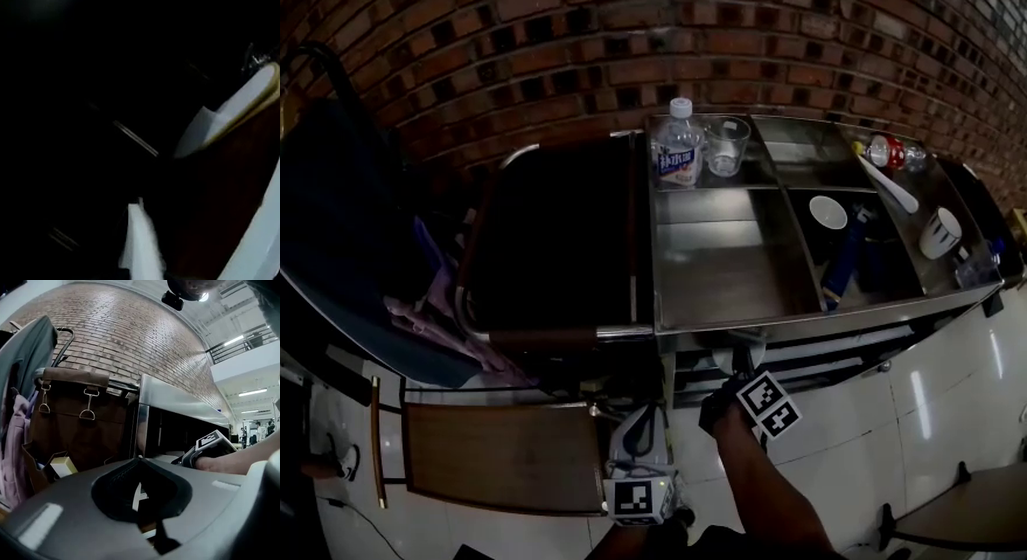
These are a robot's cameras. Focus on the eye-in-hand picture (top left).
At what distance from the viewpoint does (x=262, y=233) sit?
92 millimetres

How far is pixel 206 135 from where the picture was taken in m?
0.288

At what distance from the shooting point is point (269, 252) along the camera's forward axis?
83 millimetres

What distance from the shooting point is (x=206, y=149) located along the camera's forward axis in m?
0.290

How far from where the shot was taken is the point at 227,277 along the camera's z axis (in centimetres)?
8.2

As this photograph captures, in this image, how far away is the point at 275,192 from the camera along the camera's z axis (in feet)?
0.345

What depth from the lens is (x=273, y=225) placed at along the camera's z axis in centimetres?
9.3

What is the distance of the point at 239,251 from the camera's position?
0.297 feet

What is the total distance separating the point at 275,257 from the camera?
80 mm
